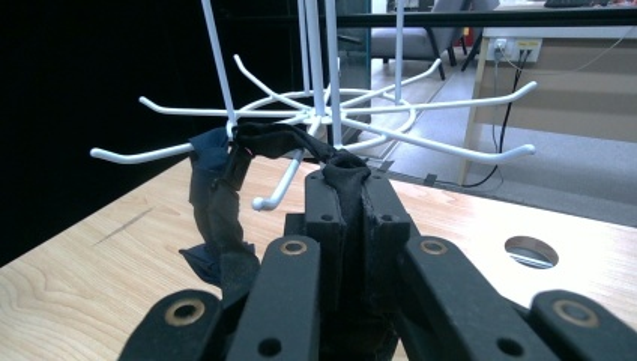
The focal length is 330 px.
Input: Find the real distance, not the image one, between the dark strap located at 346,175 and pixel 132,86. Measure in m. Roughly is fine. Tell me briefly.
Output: approx 1.25 metres
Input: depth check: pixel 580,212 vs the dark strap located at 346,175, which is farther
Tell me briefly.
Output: Probably pixel 580,212.
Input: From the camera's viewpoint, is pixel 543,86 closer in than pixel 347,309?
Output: No
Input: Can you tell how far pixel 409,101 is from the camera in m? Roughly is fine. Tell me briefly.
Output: Looks like 2.56 metres.
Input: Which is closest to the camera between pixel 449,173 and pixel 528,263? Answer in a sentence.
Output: Pixel 528,263 is in front.
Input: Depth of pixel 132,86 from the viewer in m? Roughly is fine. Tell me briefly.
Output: Somewhere near 1.12 metres.
